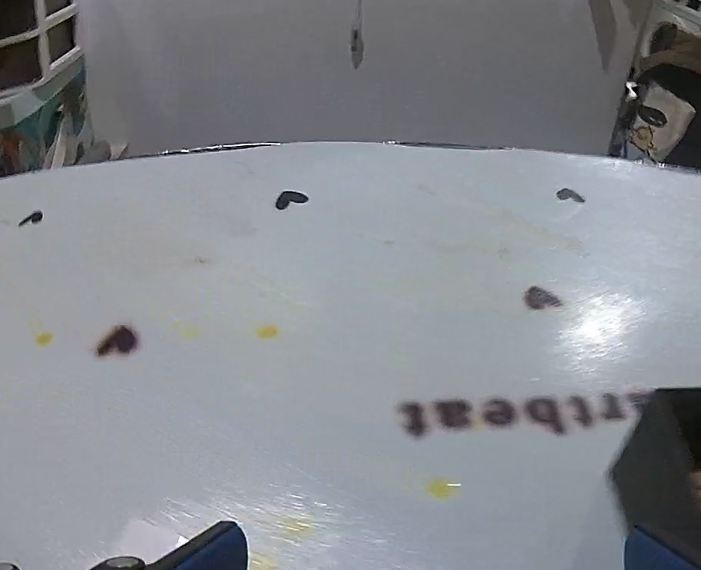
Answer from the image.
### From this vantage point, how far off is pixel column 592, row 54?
~107.2 cm.

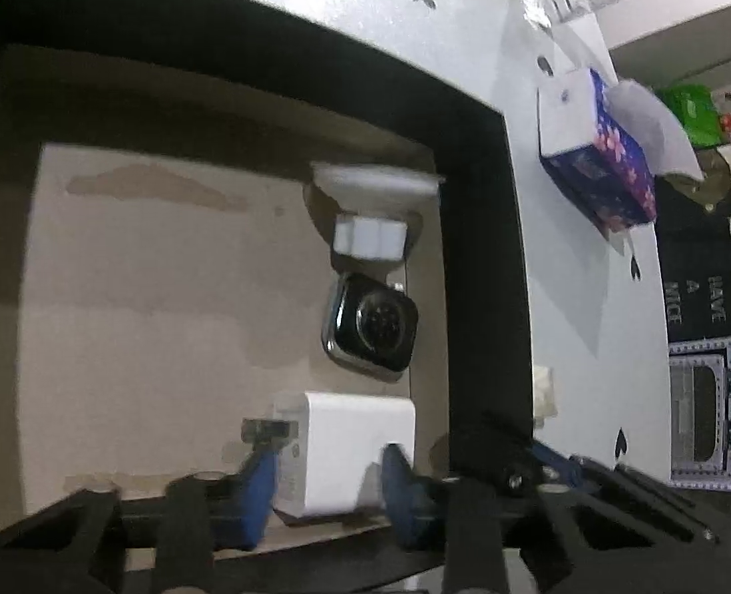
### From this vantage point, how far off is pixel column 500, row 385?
~19.4 cm.

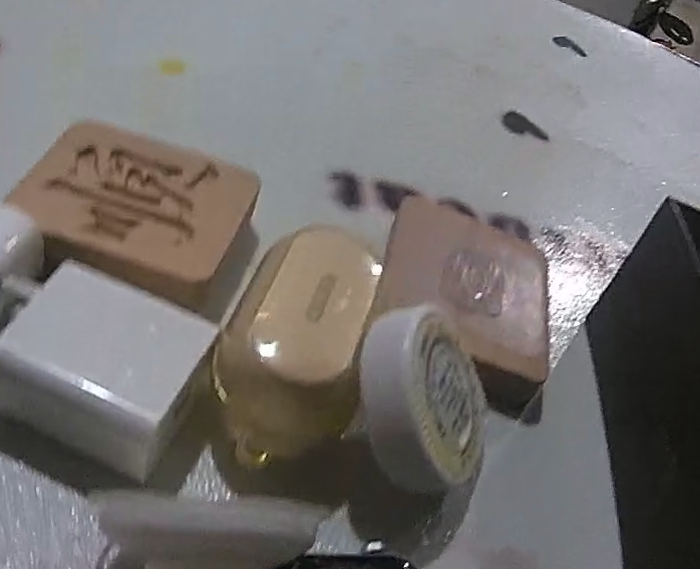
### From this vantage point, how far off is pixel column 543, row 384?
~25.0 cm.

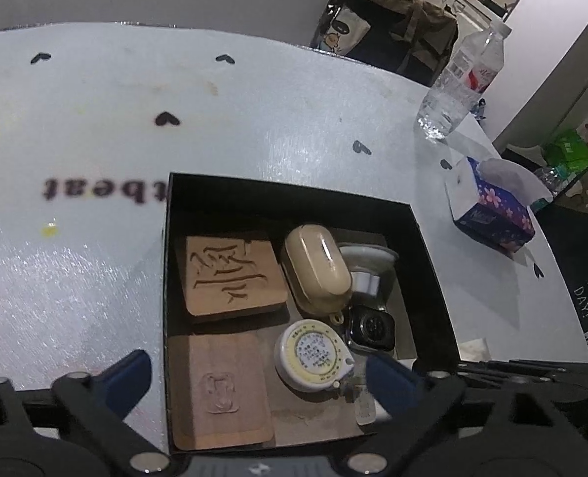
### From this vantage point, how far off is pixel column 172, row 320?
~24.5 cm.

